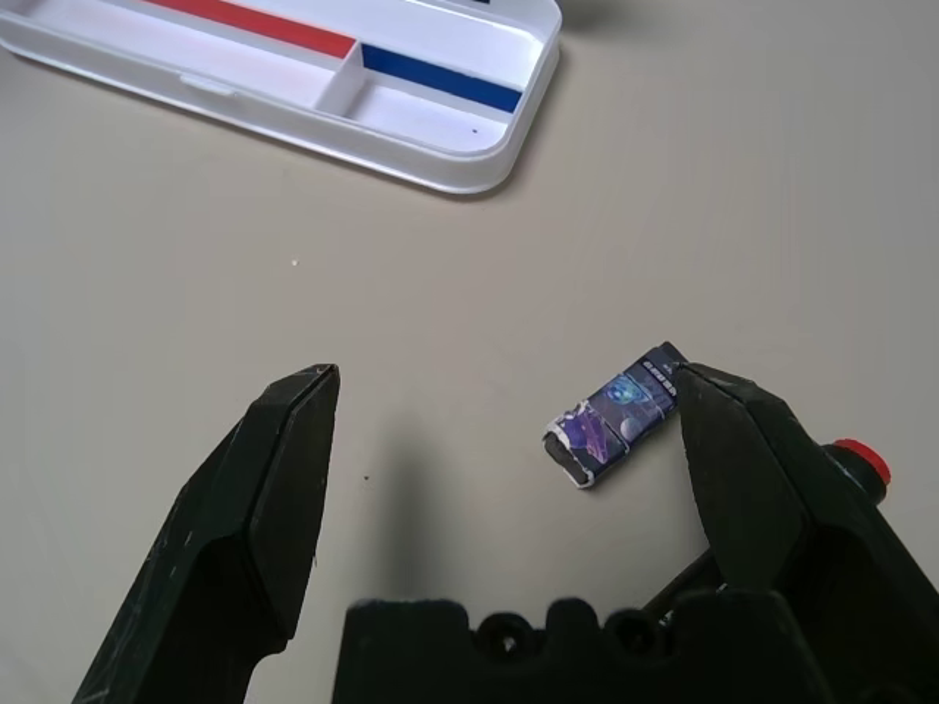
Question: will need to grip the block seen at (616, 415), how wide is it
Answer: 0.015 m

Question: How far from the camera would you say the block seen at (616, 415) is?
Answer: 0.147 m

